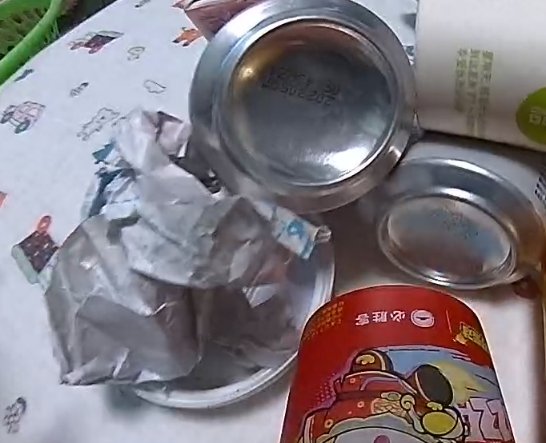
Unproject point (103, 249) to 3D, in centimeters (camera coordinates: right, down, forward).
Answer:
(-4.6, 0.5, 12.8)

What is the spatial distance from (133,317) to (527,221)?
11.8 cm

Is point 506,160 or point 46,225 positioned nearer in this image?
point 506,160

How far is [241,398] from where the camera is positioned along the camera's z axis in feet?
0.513

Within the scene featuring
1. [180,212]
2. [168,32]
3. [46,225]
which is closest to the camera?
[180,212]

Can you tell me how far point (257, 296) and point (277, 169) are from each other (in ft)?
0.109

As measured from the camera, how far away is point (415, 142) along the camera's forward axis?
148 millimetres

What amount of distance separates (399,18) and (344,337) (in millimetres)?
267

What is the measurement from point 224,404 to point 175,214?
0.077 metres

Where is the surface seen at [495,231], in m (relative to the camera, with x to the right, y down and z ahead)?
(0.067, 0.001, 0.141)

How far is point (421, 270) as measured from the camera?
17.2 cm

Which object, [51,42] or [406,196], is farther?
[51,42]

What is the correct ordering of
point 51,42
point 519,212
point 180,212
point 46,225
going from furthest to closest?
1. point 51,42
2. point 46,225
3. point 519,212
4. point 180,212

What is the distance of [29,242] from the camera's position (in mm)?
245

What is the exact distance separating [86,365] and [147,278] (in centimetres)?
4.5

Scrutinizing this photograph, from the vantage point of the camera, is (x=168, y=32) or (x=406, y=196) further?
(x=168, y=32)

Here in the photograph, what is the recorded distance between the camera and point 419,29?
12.8 cm

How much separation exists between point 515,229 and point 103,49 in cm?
33.7

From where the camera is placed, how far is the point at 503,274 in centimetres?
15.4

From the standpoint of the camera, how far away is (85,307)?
5.33 inches

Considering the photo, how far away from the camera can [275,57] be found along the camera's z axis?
0.125 meters

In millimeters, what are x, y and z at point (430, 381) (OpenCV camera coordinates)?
(34, 34, 99)

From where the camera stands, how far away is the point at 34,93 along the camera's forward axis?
34.6cm
